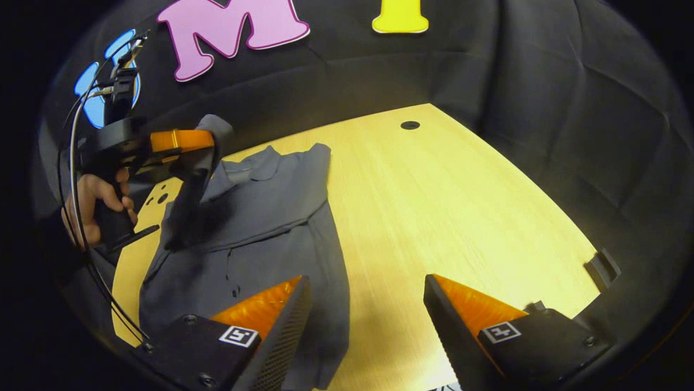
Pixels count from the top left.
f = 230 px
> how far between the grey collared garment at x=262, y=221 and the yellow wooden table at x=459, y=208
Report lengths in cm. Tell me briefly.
33.9 centimeters
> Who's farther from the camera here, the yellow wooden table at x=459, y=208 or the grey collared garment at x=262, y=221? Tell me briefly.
My answer is the grey collared garment.
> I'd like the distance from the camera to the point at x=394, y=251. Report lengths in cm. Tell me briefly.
I'd say 30.3 centimeters.
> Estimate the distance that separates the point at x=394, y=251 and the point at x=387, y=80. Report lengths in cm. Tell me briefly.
My estimate is 51.5 centimeters.
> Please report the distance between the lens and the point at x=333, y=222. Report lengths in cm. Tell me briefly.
About 36.2 centimeters.
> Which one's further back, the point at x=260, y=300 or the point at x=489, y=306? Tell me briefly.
Probably the point at x=260, y=300.
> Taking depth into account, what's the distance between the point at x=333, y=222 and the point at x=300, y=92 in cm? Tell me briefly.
Around 40.7 centimeters, point to point.
